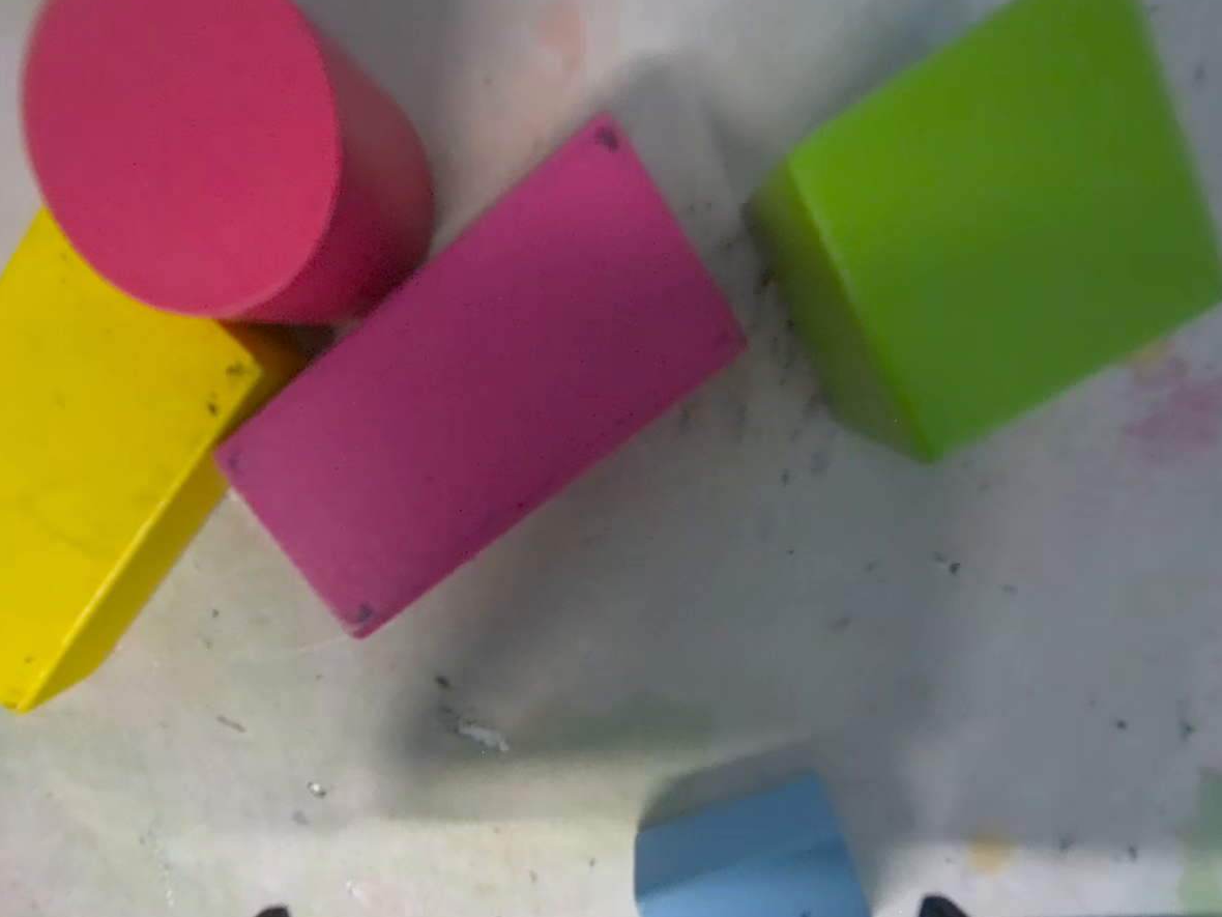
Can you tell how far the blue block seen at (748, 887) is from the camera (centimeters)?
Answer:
9.5
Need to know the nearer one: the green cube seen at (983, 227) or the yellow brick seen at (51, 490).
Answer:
green cube
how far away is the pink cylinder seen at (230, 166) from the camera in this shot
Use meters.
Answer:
0.063
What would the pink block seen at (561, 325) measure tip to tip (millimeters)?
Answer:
59
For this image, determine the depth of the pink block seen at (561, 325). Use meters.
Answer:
0.078
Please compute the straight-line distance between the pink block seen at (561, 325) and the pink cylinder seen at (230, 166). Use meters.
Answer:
0.034
